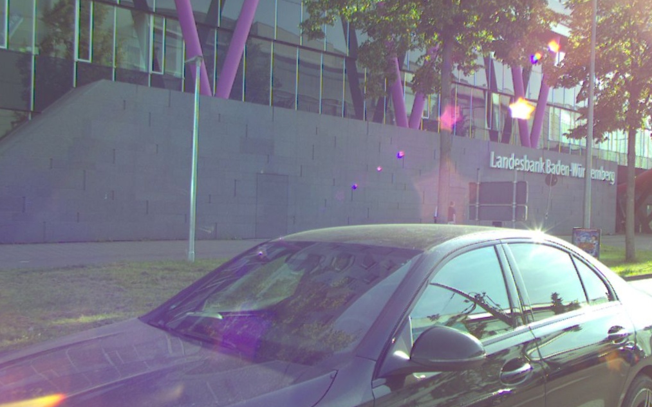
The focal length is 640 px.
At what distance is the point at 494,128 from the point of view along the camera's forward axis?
120 ft

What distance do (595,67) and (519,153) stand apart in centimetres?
1572

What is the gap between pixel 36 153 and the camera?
1835cm

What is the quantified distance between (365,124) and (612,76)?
9.67m

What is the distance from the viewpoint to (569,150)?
1558 inches

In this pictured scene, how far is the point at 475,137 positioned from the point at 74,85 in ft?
65.1

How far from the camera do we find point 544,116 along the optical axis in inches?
1486

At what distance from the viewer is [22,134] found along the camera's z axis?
60.6 feet

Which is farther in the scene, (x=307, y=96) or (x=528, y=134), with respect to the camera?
(x=528, y=134)

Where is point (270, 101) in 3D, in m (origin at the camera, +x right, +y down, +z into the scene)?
(-2.33, -4.06, 26.45)

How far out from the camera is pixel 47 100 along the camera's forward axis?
2074cm

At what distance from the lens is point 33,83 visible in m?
20.5

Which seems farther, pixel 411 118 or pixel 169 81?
pixel 411 118

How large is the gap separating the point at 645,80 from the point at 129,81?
56.9 feet

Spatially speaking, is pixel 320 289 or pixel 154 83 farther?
pixel 154 83

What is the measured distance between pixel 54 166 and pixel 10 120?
22.9 ft

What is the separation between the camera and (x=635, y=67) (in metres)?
19.0

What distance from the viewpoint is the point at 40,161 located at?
18.4m

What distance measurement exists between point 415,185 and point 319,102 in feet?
19.3

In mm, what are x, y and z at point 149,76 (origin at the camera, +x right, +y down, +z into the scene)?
(-6425, -4417, 23045)

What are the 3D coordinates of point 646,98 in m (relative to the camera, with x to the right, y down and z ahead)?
(10.11, -3.17, 20.68)

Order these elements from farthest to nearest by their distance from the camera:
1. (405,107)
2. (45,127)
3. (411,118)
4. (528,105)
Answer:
(528,105)
(405,107)
(411,118)
(45,127)

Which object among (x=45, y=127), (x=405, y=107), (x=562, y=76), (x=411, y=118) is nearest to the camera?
(x=45, y=127)
